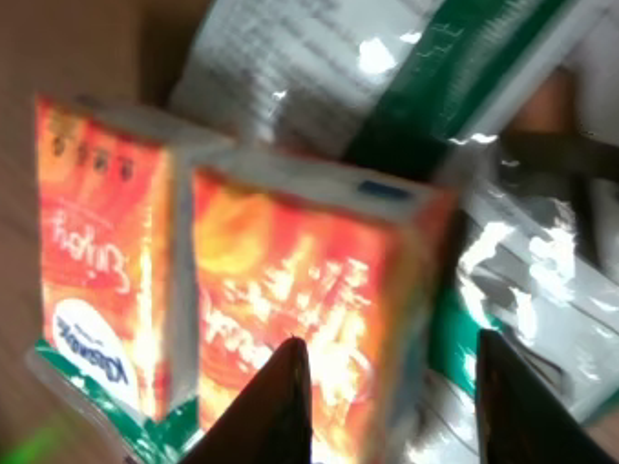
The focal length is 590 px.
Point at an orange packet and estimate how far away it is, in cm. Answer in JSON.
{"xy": [115, 152], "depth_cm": 13.5}
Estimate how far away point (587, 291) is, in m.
0.12
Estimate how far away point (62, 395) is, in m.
0.24
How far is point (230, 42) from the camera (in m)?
0.15
